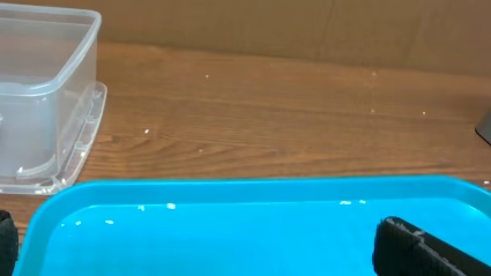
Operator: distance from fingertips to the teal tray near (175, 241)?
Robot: My estimate: 207 mm.
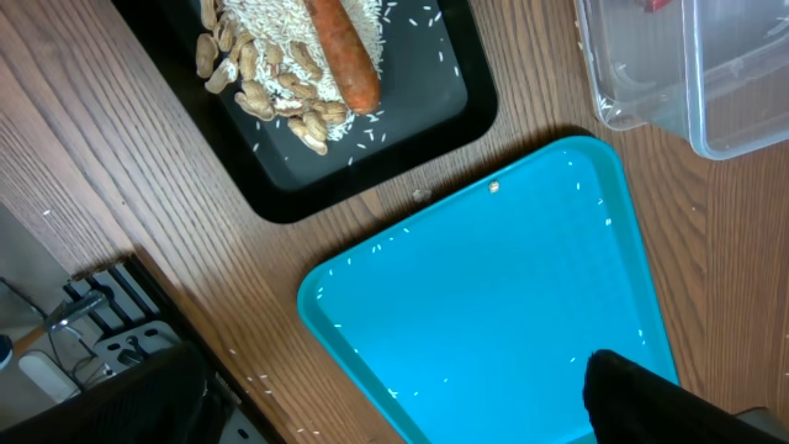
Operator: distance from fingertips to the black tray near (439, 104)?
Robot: My estimate: 241 mm.
